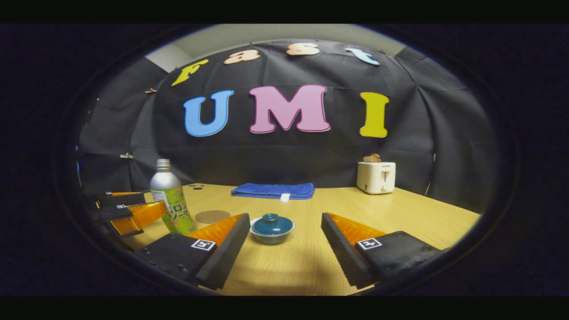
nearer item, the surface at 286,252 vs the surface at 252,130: The surface at 286,252
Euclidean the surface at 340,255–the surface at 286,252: 13.9 cm
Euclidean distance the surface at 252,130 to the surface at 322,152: 35.4 cm
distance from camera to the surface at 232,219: 12.5 cm
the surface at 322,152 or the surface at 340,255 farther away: The surface at 322,152
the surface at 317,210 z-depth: 38.4 cm
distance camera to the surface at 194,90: 47.8 cm
